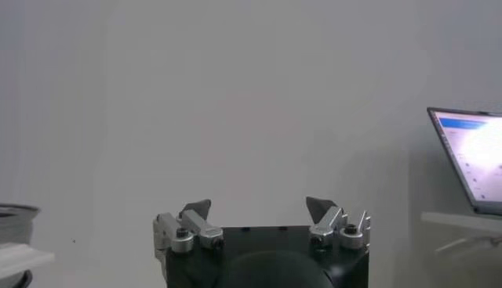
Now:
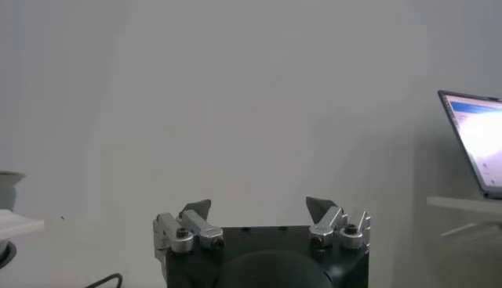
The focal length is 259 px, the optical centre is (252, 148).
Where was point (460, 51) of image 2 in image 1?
[449, 67]
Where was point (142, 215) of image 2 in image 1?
[147, 239]
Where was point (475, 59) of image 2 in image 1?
[465, 74]
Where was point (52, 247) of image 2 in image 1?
[65, 272]
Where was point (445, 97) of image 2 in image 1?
[434, 113]
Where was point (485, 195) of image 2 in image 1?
[475, 210]
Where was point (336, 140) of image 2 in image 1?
[330, 160]
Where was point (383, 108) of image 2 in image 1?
[376, 126]
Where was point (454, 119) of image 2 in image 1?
[443, 135]
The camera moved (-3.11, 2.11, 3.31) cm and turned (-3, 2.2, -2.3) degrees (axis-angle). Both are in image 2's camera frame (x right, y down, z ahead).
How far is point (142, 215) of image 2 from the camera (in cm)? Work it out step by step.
Match in image 1: (147, 239)
Lens distortion: small
With the camera's turn undone = (147, 239) rotated by (3, -2.2, 2.3) degrees = (134, 221)
Disparity in x = 134 - 142 = -8 px, too small to triangulate
Depth by eye ~ 50.7 cm
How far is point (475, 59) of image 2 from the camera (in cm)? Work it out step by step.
Match in image 1: (465, 74)
Lens distortion: small
With the camera's turn undone = (465, 74) rotated by (3, -2.2, 2.3) degrees = (455, 70)
Disparity in x = 455 - 475 = -20 px
Pixels from centre = 455 - 252 = 203 px
Depth = (focal length * move right - pixels from centre * move ahead) / disparity = (259 * (-3.11) - 203 * 3.31) / (-20) = (-805.49 - 671.93) / (-20) = -1477.42 / (-20) = 73.9 cm
